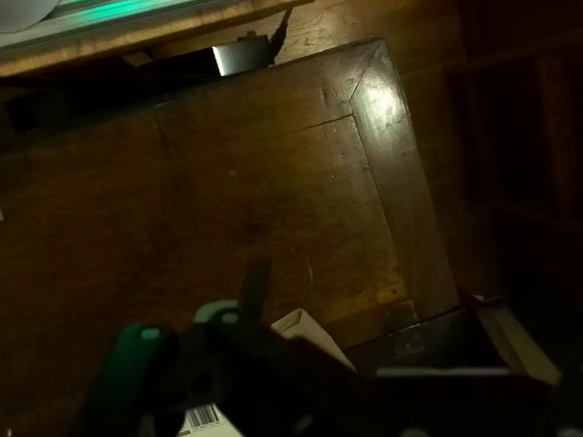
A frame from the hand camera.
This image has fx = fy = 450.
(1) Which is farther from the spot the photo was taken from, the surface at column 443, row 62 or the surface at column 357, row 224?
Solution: The surface at column 443, row 62.
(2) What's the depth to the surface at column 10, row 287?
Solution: Approximately 48.5 cm.
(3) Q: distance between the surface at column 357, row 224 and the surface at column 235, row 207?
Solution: Approximately 14.0 cm.
